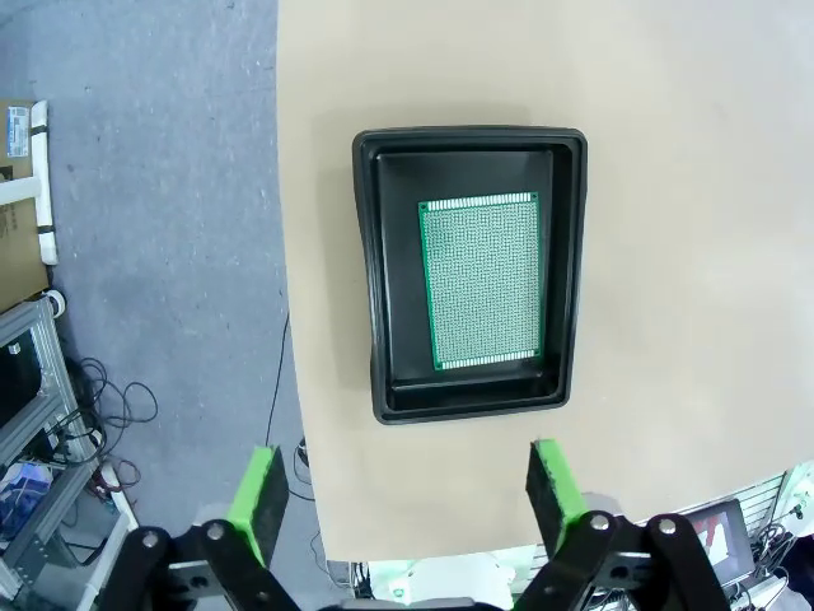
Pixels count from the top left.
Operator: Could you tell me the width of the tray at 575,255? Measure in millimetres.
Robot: around 133 millimetres
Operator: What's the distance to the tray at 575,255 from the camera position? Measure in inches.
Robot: around 11 inches
